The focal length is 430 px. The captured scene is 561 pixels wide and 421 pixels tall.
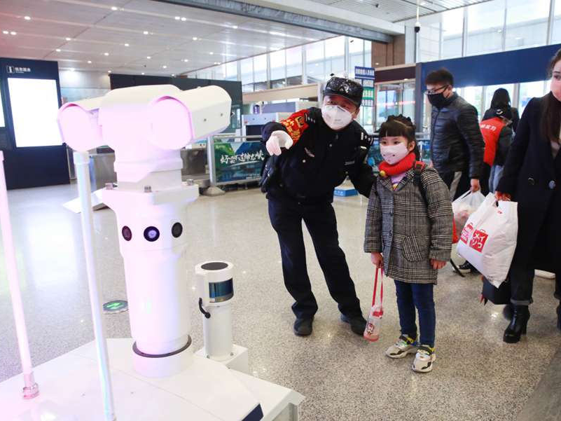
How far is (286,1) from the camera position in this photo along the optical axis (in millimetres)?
9210

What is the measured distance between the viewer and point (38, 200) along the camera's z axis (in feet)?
24.7

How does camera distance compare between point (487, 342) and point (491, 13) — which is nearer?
point (487, 342)

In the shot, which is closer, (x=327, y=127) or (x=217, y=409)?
(x=217, y=409)

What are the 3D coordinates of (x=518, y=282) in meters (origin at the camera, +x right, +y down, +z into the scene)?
(1.21, 0.37, 2.16)

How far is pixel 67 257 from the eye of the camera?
393 centimetres

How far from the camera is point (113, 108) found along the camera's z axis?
0.81 m

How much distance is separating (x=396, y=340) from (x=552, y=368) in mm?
774

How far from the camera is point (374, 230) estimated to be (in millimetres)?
2038

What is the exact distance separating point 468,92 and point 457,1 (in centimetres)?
215

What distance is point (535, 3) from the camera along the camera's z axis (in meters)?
9.61

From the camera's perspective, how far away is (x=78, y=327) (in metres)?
2.50

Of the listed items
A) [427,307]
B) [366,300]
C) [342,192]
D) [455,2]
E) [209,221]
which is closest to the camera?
[427,307]

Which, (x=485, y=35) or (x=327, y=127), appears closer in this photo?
(x=327, y=127)

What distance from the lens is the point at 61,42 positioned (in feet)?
40.9

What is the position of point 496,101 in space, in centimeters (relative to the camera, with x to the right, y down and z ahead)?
(161, -81, 316)

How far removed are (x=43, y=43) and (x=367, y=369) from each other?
14064 mm

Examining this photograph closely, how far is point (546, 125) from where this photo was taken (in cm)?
198

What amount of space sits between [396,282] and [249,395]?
51.5 inches

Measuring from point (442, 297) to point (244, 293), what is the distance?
132 centimetres

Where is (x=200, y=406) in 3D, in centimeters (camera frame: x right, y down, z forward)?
(-16, 38, 83)

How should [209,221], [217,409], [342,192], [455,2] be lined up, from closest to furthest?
[217,409]
[209,221]
[342,192]
[455,2]

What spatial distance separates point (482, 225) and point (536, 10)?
10092mm
